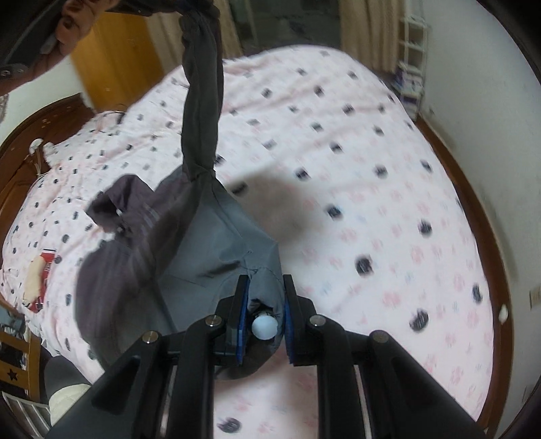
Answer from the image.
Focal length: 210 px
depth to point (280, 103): 587 millimetres
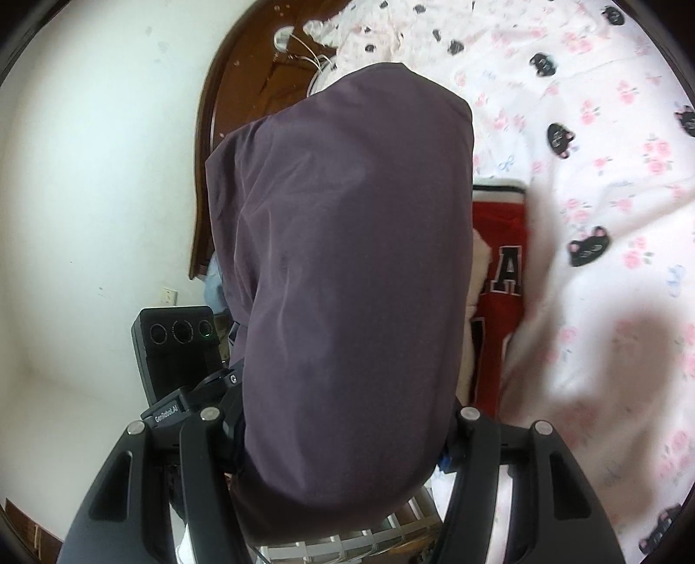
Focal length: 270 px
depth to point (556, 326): 123 millimetres
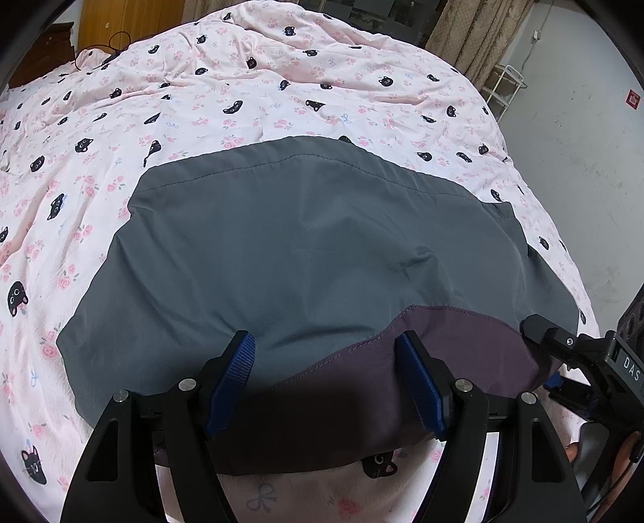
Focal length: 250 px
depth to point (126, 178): 168 millimetres
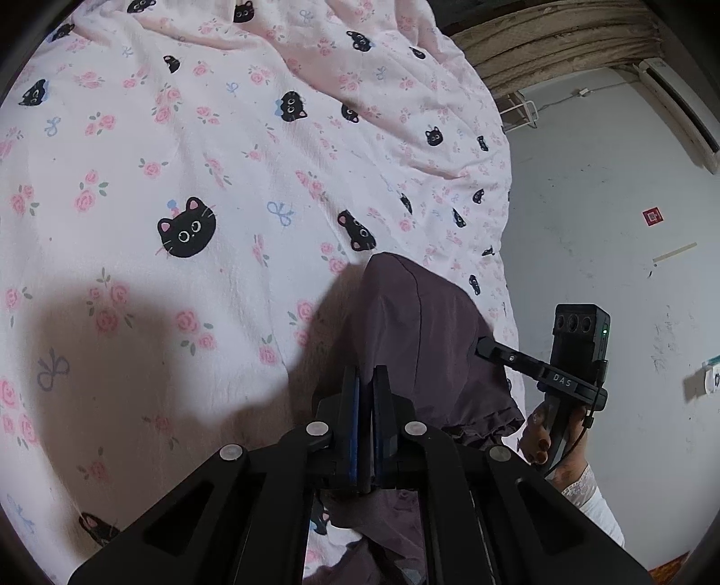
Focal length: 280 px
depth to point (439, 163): 346 millimetres
